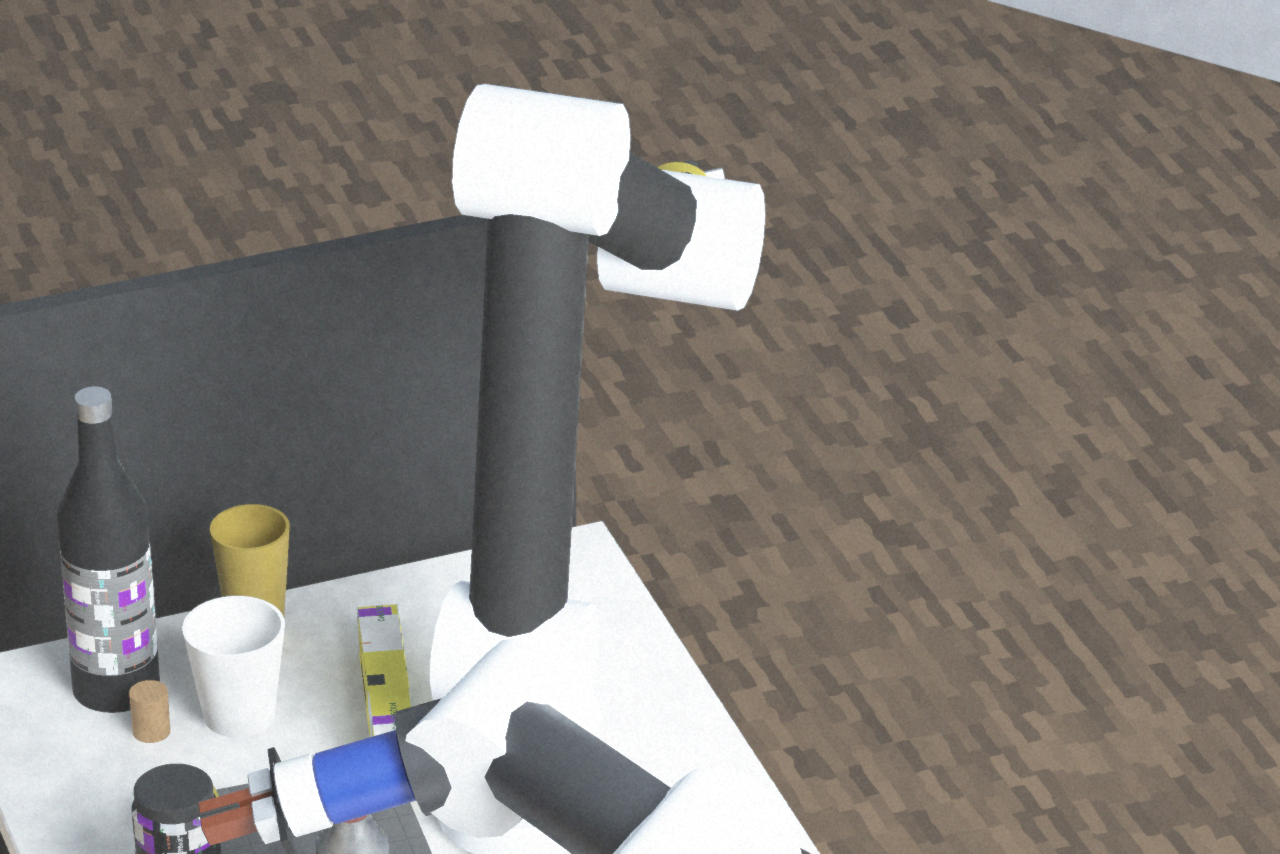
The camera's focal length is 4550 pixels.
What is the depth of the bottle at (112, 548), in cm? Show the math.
Actual span ≈ 7.5 cm
Endpoints: (60, 553), (149, 546)
Span in the image = √((149 - 60)² + (553 - 546)²) = 89 px
Distance = focal length × actual span / span in the image = 4550 × 7.5 / 89 = 383.4 cm
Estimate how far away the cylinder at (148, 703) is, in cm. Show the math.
Actual span ≈ 5.3 cm
Endpoints: (147, 680), (152, 742)
Span in the image = √((152 - 147)² + (742 - 680)²) = 62 px
Distance = focal length × actual span / span in the image = 4550 × 5.3 / 62 = 389.0 cm
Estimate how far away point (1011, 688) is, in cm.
509.3
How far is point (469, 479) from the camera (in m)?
4.196
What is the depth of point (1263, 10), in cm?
619.6
